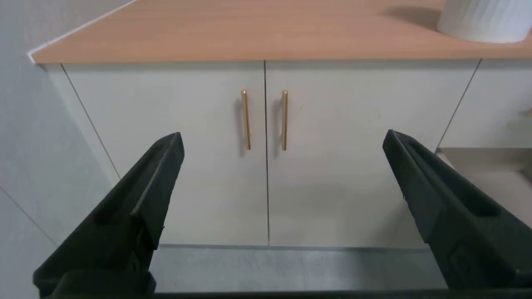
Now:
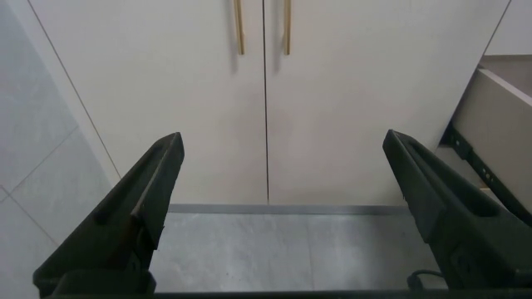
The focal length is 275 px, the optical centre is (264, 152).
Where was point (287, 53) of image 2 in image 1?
[284, 149]
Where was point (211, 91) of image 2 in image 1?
[223, 168]
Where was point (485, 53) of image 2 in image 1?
[441, 147]
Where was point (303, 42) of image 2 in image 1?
[297, 138]
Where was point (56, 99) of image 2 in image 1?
[98, 173]
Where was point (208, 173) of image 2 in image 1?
[218, 222]
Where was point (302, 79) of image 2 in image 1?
[296, 161]
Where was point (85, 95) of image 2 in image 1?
[120, 169]
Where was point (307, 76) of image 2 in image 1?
[300, 159]
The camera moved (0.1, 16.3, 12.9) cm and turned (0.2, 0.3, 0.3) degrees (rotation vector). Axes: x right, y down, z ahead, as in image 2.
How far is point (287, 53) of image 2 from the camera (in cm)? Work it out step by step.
Match in image 1: (284, 149)
Lens distortion: small
Corrected for the turn = (284, 149) rotated by (-0.2, -0.3, -0.3) degrees = (283, 150)
Shift in y = 150 - 53 = 97 px
Pixels from centre = 150 - 152 = -2 px
Depth = (focal length · move down - pixels from centre · move ahead) / shift = (275 · 16.3 - (-2) · 12.9) / 97 = (4482.5 - (-25.8)) / 97 = 4508.3 / 97 = 46.5 cm
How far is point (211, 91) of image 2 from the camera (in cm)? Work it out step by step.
Match in image 1: (223, 168)
Lens distortion: small
Corrected for the turn = (223, 168) rotated by (-0.2, -0.3, -0.3) degrees = (222, 169)
Shift in y = 169 - 91 = 78 px
Pixels from centre = 169 - 152 = 17 px
Depth = (focal length · move down - pixels from centre · move ahead) / shift = (275 · 16.3 - 17 · 12.9) / 78 = (4482.5 - 219.3) / 78 = 4263.2 / 78 = 54.7 cm
